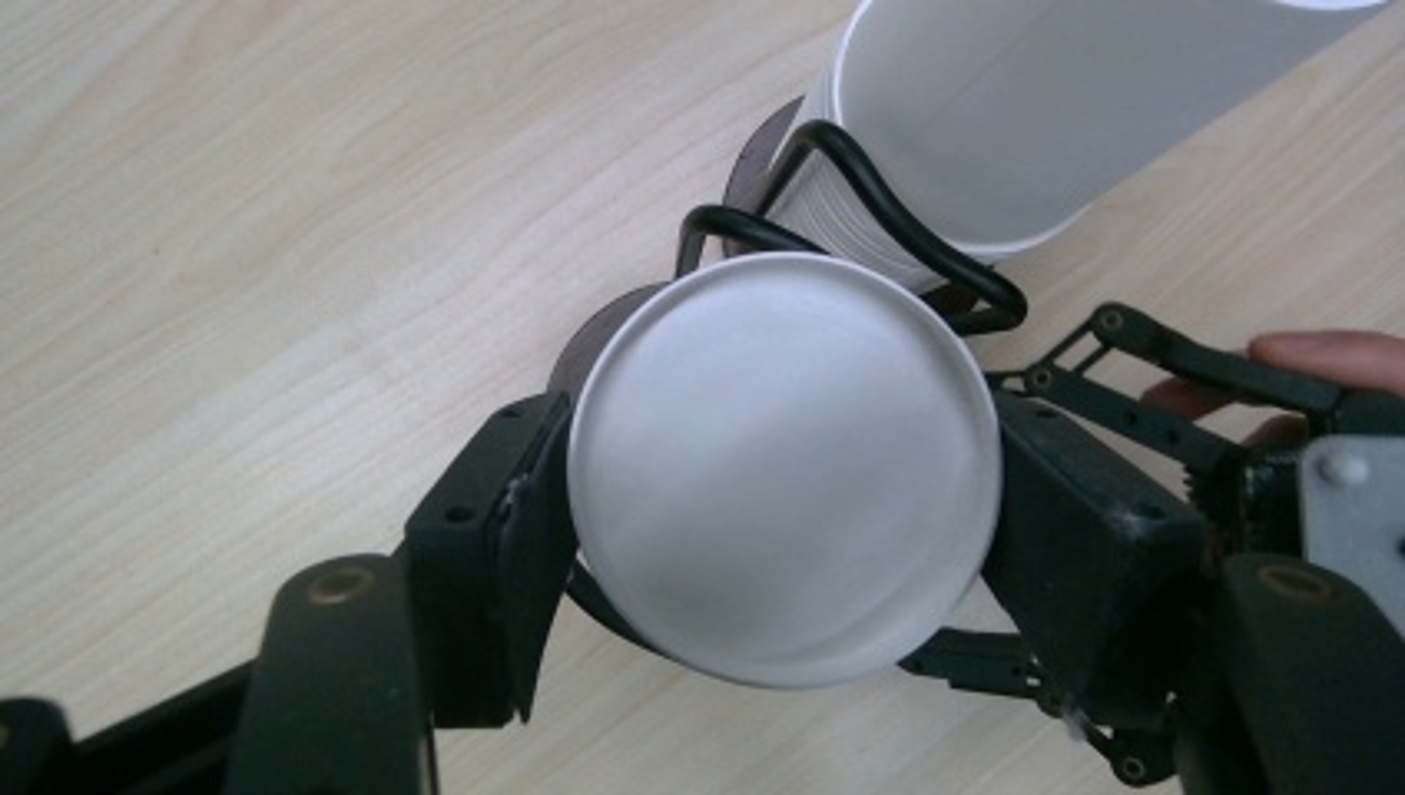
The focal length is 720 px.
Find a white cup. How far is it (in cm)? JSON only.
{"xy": [783, 465], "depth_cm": 9.0}
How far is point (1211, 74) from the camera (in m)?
0.102
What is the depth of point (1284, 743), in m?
0.051
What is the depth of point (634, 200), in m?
0.280
